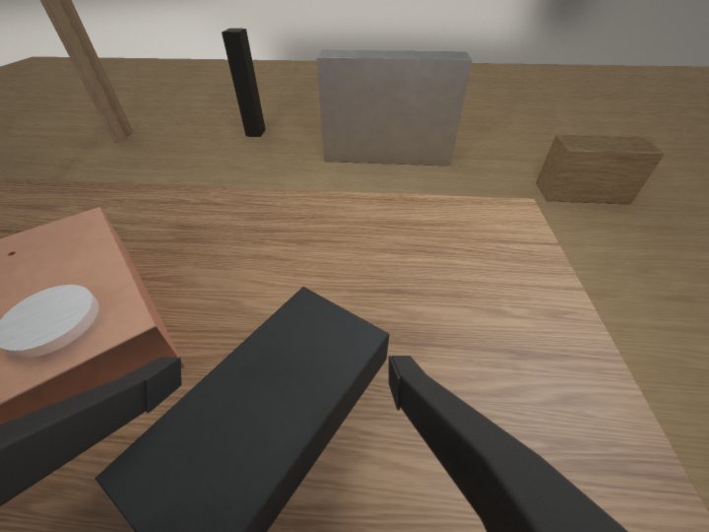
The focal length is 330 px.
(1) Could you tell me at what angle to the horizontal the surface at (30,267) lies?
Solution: 0 degrees.
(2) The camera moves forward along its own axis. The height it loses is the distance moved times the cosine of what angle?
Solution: 46 degrees.
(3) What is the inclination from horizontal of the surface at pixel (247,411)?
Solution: 0 degrees.
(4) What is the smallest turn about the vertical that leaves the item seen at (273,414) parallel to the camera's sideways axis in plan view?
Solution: 55 degrees.
